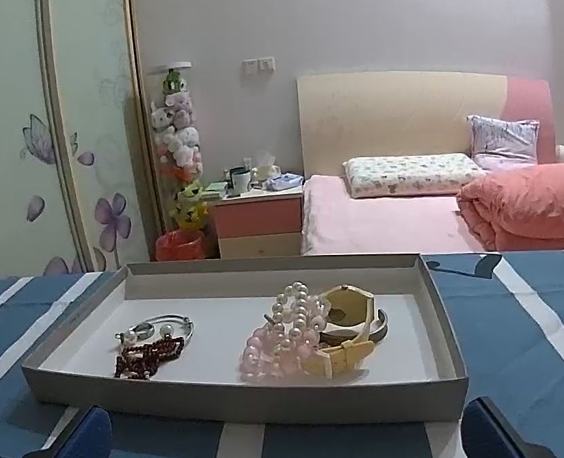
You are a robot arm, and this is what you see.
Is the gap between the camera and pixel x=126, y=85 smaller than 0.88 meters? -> Nope.
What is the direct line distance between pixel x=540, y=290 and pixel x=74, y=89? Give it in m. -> Estimated: 1.81 meters.
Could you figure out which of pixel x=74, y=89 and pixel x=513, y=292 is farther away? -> The farther one is pixel x=74, y=89.
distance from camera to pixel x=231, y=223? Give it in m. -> Pixel x=231, y=223 sits about 2.11 meters away.
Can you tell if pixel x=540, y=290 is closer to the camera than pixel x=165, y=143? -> Yep.
